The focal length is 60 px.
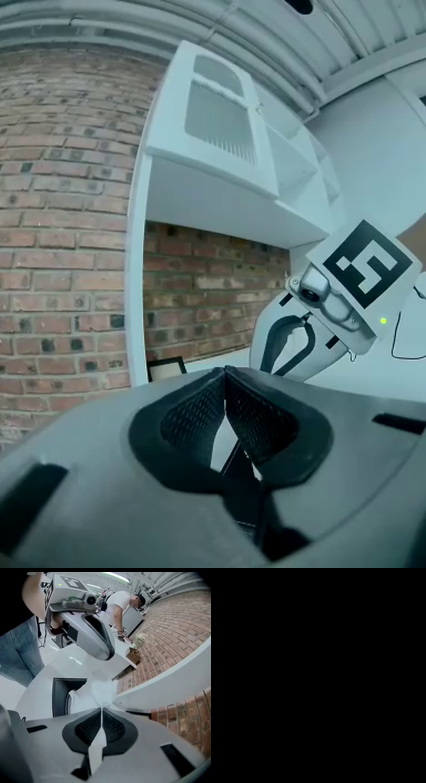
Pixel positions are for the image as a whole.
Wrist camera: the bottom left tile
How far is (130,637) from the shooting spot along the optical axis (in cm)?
158.0

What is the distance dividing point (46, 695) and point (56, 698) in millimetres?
107

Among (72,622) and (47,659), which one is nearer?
(72,622)

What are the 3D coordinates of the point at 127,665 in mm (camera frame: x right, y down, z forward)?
(283, -150, 770)

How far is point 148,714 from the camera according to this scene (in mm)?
281

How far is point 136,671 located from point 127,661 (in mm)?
162

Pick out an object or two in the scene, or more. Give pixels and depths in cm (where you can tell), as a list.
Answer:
- black tissue box [60, 695]: 13.9 cm
- white tissue [99, 690]

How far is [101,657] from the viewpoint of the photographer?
88 millimetres

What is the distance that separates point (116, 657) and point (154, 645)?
502 mm

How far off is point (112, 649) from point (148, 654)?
0.771 metres

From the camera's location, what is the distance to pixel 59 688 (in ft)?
0.469

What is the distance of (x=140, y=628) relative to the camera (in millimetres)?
1210

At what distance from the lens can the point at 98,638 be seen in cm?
7.7

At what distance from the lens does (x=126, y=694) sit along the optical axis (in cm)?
22.8

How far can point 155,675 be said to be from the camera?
44.8cm

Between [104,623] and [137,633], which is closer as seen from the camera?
[104,623]

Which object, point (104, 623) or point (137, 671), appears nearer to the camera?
point (104, 623)

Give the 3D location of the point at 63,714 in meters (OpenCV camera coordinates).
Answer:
(-0.106, 0.095, 0.126)
